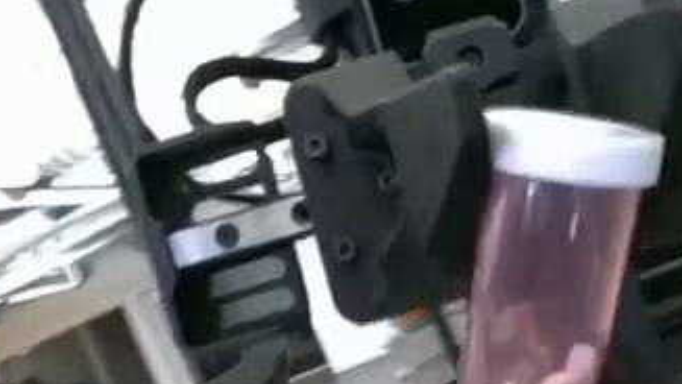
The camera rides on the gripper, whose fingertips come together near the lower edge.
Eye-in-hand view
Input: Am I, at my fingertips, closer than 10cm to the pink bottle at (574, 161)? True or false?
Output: True
